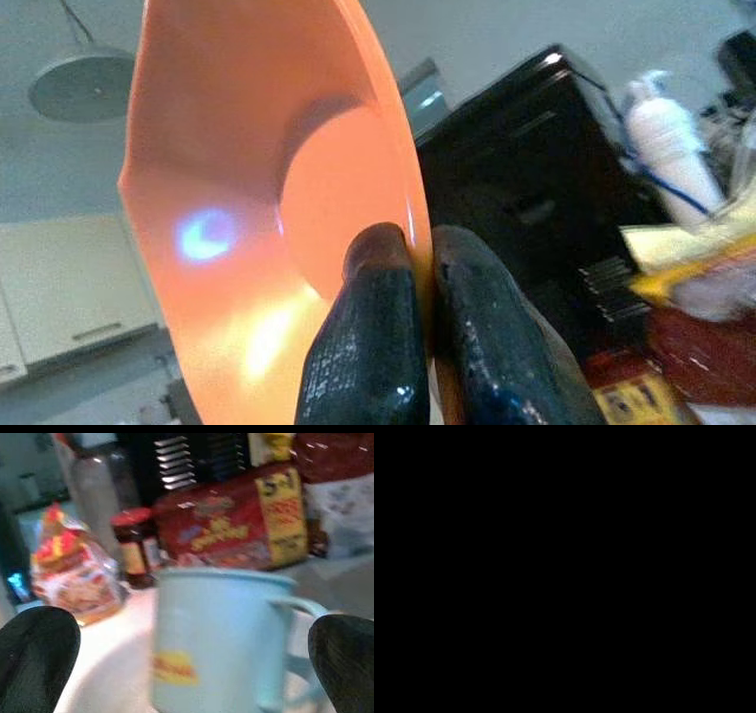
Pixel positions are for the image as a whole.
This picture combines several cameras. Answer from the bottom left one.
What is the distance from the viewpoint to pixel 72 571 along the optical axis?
47.2 cm

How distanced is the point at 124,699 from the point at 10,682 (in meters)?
0.193

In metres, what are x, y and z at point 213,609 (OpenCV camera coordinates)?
(0.013, 0.019, 0.200)

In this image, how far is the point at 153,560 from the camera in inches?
21.37

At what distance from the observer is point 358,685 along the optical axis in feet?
0.270

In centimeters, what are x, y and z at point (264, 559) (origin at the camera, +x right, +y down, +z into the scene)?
(9.6, -1.6, 49.7)

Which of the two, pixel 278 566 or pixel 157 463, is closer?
pixel 278 566

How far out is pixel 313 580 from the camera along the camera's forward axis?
1.474 feet

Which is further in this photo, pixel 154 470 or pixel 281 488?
pixel 154 470

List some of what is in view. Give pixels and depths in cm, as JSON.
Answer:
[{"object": "red lid", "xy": [132, 517], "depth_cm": 53.6}, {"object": "pale green mug", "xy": [223, 640], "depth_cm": 19.8}, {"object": "small printed bag", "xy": [69, 569], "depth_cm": 47.2}]

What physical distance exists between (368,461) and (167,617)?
0.358 m

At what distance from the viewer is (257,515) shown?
48.1 centimetres

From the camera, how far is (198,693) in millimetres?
193

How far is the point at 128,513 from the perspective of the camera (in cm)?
55.2

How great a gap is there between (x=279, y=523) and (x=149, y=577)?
0.190m

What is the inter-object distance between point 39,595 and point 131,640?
0.250m

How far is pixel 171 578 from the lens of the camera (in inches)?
8.18

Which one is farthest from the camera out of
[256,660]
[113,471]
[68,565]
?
[113,471]
